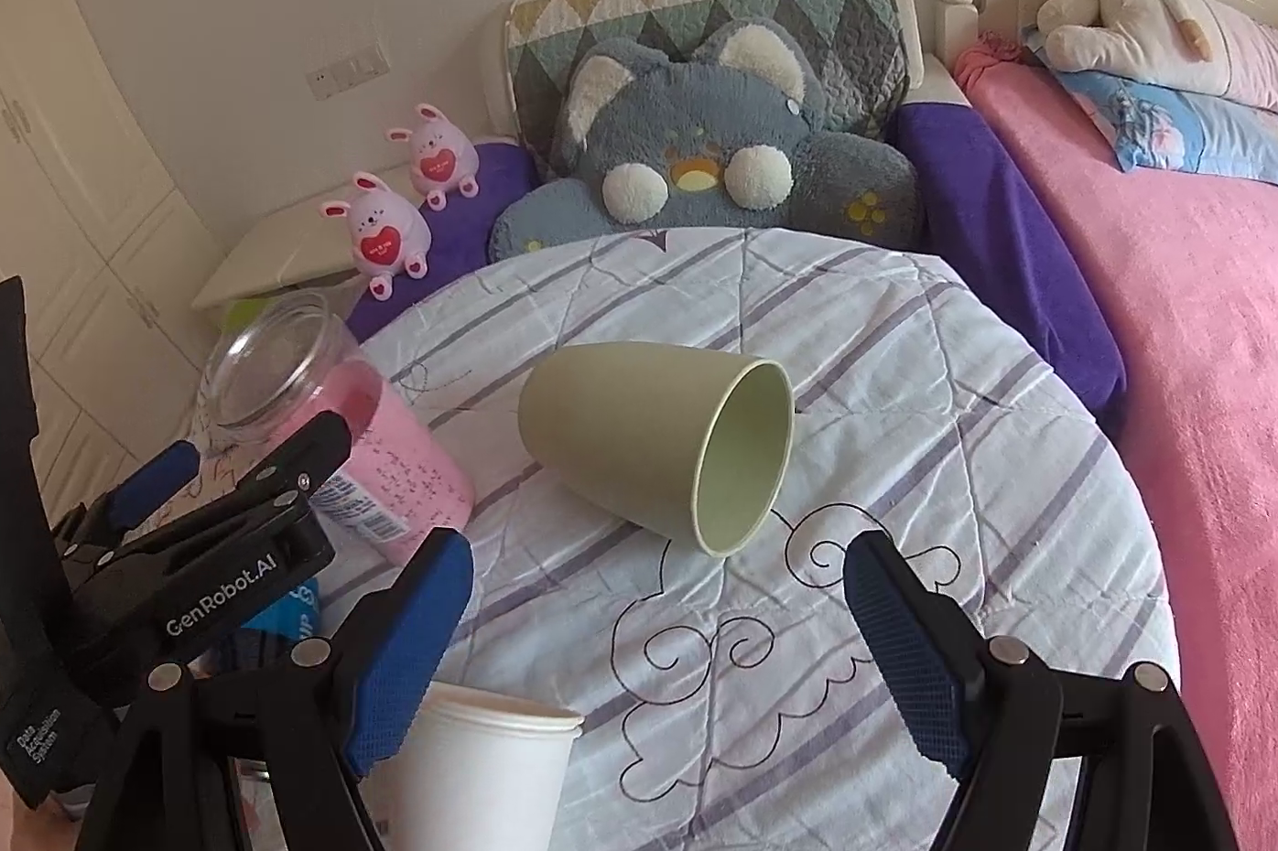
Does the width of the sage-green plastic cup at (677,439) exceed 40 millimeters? Yes.
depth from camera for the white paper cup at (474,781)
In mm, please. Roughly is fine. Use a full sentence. Relative to the camera, the white paper cup at (474,781) sits at a depth of 145 millimeters.
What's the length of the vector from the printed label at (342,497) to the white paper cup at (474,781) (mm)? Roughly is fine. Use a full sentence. The white paper cup at (474,781) lies at a distance from the printed label at (342,497) of about 127 millimeters.
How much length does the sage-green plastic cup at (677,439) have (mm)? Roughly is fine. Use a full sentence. From one end to the other, the sage-green plastic cup at (677,439) is roughly 120 millimeters.
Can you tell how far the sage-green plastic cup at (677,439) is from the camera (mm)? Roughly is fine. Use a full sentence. Looking through the camera, the sage-green plastic cup at (677,439) is about 192 millimeters away.
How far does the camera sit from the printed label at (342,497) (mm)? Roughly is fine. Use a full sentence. The depth of the printed label at (342,497) is 209 millimeters.
